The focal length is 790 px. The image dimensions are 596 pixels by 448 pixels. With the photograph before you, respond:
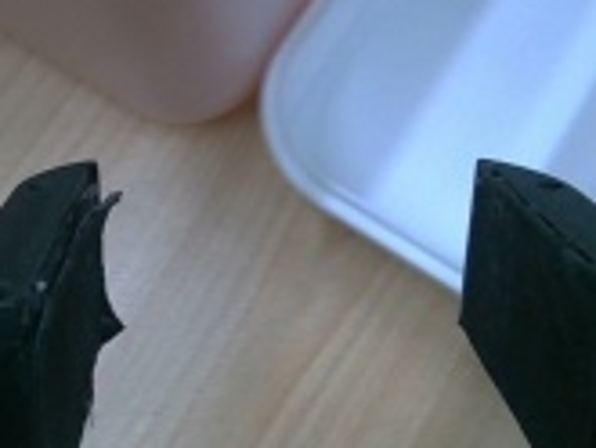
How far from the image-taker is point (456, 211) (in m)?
0.20

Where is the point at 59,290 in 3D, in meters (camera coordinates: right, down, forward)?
(-0.024, 0.007, 0.077)

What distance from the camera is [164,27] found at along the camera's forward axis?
14.8cm

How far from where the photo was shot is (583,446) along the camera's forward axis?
0.08 m

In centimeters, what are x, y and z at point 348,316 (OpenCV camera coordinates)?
(1.1, 2.2, 19.0)

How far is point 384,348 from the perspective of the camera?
189 mm

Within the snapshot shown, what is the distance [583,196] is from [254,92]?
120mm

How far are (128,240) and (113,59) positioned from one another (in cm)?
4.6

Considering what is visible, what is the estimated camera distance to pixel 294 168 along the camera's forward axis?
0.17 meters

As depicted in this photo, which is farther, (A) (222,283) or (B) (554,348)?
(A) (222,283)

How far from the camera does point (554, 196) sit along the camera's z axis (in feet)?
0.30

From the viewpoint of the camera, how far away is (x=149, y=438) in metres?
0.18

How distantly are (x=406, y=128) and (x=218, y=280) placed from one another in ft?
0.20

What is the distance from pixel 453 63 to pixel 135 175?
0.09 meters

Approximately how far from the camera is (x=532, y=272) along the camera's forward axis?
0.296 ft

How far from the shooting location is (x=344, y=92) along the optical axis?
0.663 ft

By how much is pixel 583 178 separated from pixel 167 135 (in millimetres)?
103

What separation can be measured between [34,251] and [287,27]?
0.12 metres

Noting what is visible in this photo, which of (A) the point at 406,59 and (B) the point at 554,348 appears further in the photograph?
(A) the point at 406,59

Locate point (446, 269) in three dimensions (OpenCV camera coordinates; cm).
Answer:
(3.4, 1.0, 19.0)
